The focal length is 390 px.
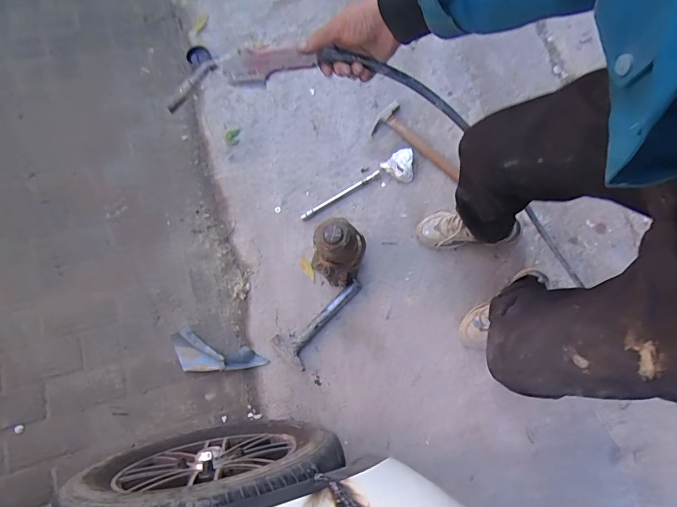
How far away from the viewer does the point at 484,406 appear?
1.032 m

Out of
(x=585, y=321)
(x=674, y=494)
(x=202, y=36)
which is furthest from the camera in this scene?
(x=202, y=36)

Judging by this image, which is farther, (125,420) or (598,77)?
(125,420)

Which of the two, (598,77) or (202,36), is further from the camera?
(202,36)

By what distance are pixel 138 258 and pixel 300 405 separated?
61.5 centimetres

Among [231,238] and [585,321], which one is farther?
[231,238]

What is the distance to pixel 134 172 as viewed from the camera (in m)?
1.199

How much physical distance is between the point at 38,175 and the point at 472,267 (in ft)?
4.129

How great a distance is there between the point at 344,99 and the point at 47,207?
36.72 inches

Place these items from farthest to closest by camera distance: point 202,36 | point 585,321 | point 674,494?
point 202,36 > point 674,494 > point 585,321

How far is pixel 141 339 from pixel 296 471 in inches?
25.80

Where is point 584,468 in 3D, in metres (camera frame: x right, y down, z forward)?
(0.606, 0.531, 0.974)

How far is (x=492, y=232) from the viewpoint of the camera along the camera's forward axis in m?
0.917

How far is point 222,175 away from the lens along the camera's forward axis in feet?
4.053

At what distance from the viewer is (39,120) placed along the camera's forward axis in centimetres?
123.7

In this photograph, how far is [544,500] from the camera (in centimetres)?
95.8

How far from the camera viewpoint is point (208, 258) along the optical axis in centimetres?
116.2

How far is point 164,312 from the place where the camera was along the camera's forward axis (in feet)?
3.626

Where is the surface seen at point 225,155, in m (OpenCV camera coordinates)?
(-0.352, -0.306, 1.234)

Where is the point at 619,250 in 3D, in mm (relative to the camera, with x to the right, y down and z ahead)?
(796, -9, 1118)

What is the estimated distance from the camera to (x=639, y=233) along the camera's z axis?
1127 millimetres

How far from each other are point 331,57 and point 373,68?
6.7cm

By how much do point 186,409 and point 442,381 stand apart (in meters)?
0.684
